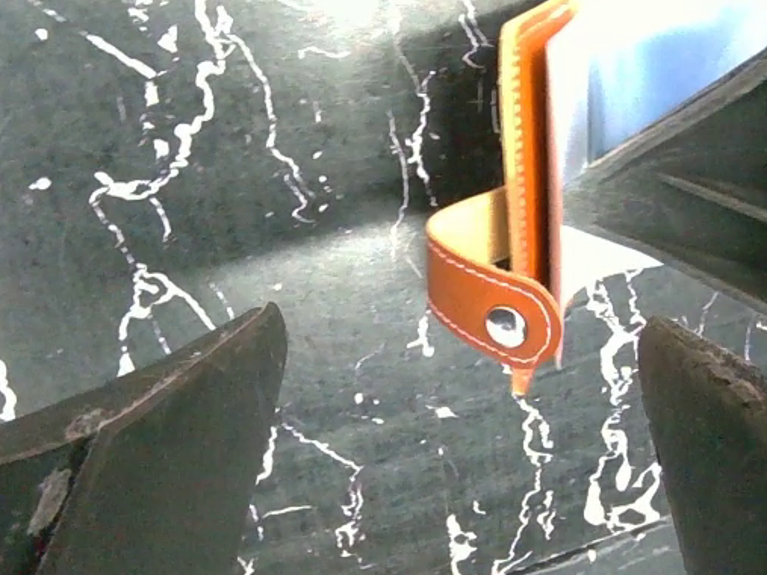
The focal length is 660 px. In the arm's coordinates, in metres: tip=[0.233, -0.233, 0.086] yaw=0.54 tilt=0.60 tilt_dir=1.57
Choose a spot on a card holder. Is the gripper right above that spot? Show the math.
Card holder: at (640, 35)
Where the gripper would land: (448, 314)
Offset right in the image ≈ 0.082 m
Offset up in the image ≈ 0.058 m
Image right, in the arm's axes = (cos(yaw), sin(yaw)) = (cos(0.54), sin(0.54)) = (0.858, 0.514)
Image up, in the arm's axes = (-sin(yaw), cos(yaw)) = (-0.514, 0.858)
Move = offset right × image right + offset up × image up = 0.082 × (0.858, 0.514) + 0.058 × (-0.514, 0.858) = (0.041, 0.092) m
New position = tip + move = (0.233, -0.233) + (0.041, 0.092) = (0.274, -0.141) m
Distance to move = √(0.041² + 0.092²) = 0.101 m
Lined up (within 0.02 m)? 0.101 ≥ 0.02, so no
